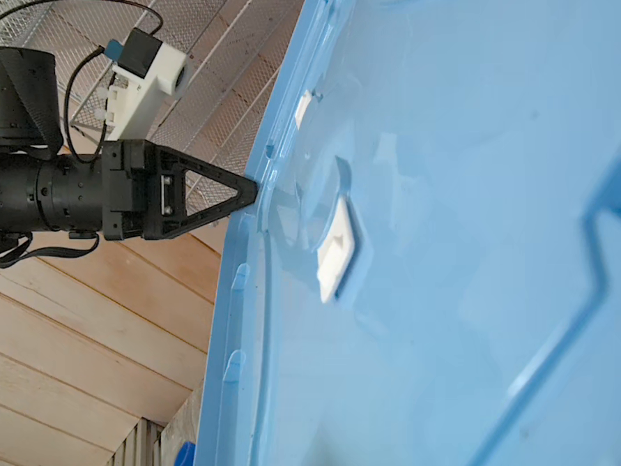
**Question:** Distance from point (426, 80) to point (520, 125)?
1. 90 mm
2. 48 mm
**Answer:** 2.

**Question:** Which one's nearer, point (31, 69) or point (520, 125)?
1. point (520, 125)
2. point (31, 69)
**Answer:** 1.

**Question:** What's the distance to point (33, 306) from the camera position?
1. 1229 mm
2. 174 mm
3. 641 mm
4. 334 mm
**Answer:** 3.

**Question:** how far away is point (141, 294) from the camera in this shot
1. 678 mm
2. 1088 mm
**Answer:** 1.

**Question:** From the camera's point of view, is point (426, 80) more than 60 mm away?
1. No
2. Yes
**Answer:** 2.

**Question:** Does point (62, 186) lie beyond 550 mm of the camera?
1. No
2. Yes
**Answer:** 1.

